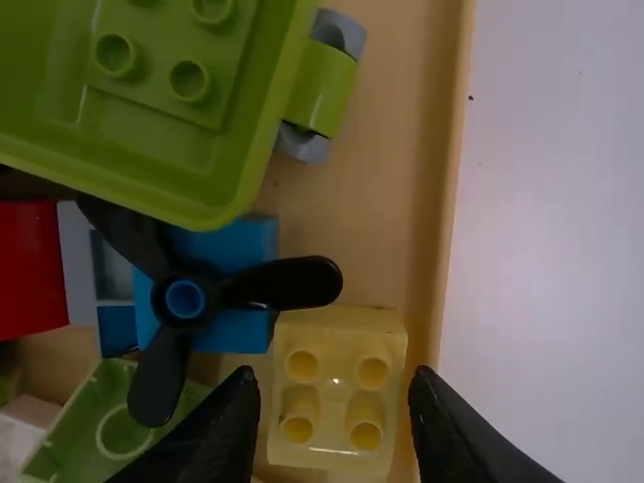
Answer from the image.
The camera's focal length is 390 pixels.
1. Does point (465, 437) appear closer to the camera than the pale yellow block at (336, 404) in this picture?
Yes
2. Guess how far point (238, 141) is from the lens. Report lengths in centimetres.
Around 7.8 cm
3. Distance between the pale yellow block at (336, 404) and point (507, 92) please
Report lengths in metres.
Around 0.090 m
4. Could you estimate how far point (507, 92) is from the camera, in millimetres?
Around 102 mm
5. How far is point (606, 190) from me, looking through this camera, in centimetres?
Around 10.5 cm
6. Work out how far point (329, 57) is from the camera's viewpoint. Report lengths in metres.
Around 0.080 m
